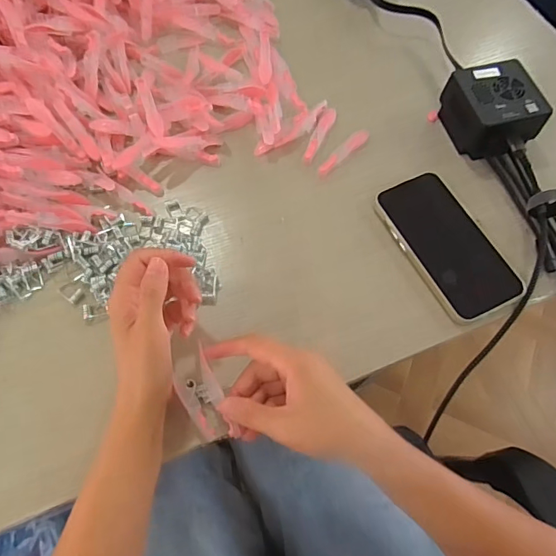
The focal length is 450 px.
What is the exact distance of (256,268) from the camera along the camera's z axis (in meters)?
0.41

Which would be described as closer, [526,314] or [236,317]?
[236,317]

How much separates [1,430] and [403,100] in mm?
503

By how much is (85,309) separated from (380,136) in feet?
1.11

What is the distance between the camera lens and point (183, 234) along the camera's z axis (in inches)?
16.44

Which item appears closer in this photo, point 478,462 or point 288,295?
point 288,295

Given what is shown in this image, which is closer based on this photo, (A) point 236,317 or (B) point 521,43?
(A) point 236,317

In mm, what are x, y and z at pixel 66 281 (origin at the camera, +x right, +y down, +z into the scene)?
(-193, 3, 398)

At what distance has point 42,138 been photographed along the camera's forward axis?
0.42m

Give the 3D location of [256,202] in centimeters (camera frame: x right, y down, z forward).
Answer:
(-2.2, -7.3, 44.2)

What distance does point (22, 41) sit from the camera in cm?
45.3

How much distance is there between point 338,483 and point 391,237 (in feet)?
0.75

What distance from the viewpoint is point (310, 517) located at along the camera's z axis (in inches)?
15.71

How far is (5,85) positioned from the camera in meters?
0.44

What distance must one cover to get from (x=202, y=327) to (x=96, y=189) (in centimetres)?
18.2

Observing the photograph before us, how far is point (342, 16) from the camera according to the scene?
1.856 ft

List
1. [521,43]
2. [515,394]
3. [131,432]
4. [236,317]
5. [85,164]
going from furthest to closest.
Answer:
[515,394], [521,43], [85,164], [236,317], [131,432]

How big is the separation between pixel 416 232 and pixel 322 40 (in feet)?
0.94

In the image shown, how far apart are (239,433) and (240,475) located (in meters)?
0.14

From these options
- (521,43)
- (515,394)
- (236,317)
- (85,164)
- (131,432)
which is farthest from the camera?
(515,394)

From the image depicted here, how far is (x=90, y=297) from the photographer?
0.39 m

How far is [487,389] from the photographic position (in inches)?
42.89

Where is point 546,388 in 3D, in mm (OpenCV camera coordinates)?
(659, 274, 1132)
